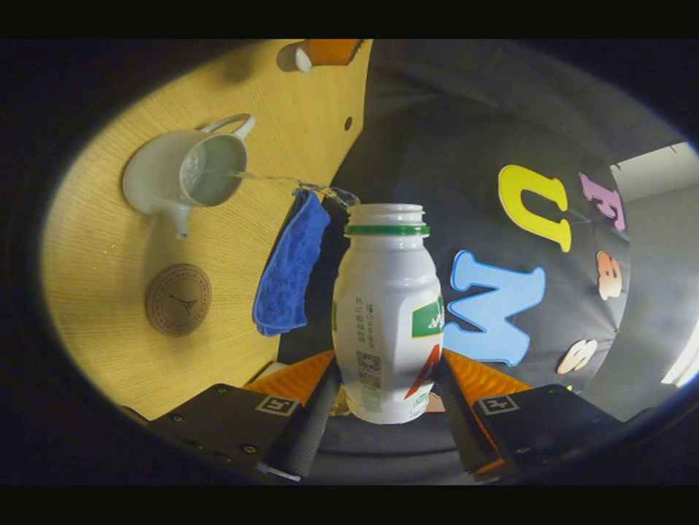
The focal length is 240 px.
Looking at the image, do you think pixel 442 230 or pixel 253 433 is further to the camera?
pixel 442 230

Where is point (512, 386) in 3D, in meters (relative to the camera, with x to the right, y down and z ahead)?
(0.071, 0.062, 0.075)

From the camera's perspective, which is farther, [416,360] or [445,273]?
[445,273]

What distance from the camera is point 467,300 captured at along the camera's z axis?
507mm

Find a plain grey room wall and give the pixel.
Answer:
(654, 240)

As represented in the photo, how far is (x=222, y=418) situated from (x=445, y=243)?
54.6 centimetres

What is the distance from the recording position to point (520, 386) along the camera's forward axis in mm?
73

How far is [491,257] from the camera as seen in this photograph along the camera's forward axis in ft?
1.647

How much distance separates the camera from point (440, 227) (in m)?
0.527

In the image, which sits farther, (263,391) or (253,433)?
(263,391)

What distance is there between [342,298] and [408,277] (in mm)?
32

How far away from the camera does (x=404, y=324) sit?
9.7 centimetres

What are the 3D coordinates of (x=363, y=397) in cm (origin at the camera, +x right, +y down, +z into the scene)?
(0.6, 8.4, 11.4)

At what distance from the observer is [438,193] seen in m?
0.534

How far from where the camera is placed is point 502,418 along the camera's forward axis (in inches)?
2.00

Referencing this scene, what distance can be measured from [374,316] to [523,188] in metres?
0.671

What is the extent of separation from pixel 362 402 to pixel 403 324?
0.216 ft

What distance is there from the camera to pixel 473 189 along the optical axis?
52.5 cm
